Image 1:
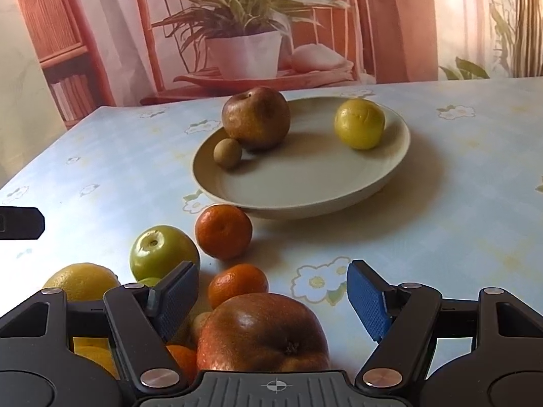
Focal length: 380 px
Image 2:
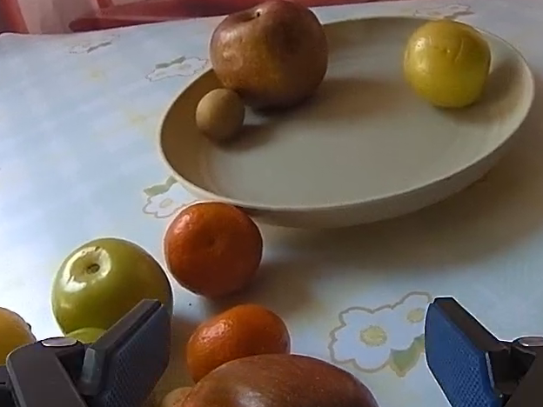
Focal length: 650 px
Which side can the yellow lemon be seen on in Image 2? Right.
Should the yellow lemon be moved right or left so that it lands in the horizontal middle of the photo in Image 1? Left.
